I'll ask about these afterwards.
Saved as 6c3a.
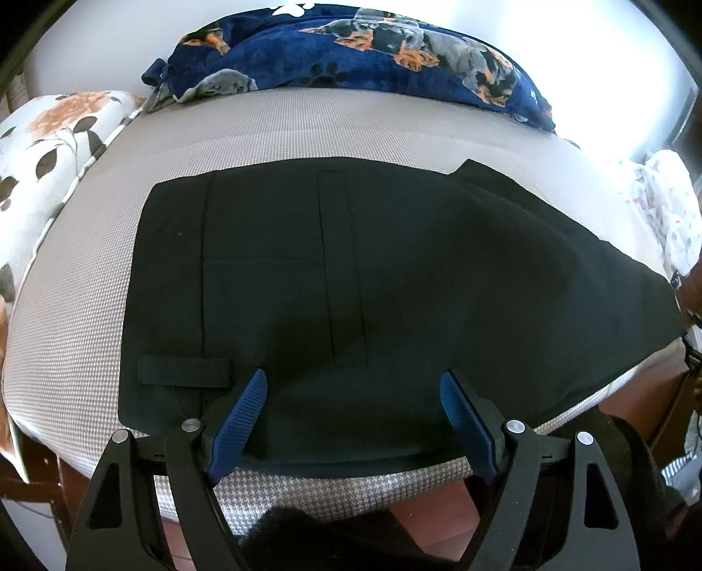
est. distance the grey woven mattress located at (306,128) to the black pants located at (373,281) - 24.3 centimetres
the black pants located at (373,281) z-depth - 13.8 centimetres
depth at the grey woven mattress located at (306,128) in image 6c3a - 27.3 centimetres
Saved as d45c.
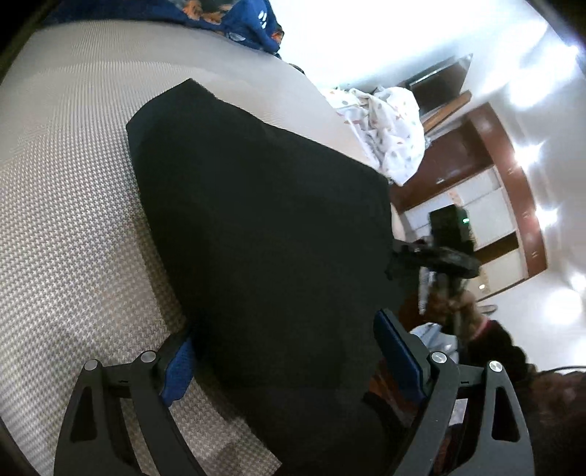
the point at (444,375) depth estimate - 5.3 centimetres
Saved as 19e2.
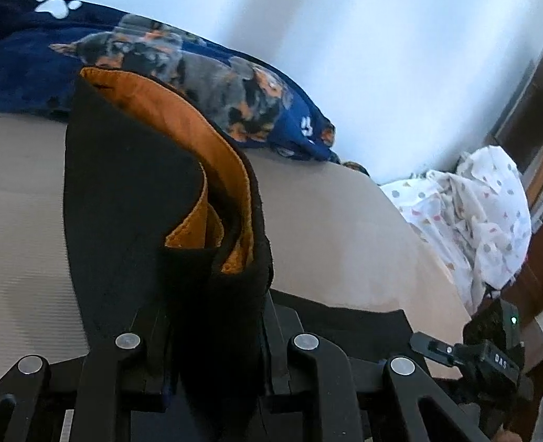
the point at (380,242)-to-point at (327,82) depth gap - 11.3 centimetres
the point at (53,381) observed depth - 5.9 centimetres
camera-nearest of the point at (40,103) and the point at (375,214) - the point at (40,103)
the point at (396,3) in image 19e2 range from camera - 67.2 centimetres
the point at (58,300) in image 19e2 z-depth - 24.5 centimetres
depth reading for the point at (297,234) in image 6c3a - 13.8 centimetres
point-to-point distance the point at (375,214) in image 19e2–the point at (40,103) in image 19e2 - 73.0 centimetres
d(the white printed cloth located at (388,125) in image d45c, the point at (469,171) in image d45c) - 287.9 centimetres
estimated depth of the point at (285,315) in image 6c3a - 12.3 centimetres
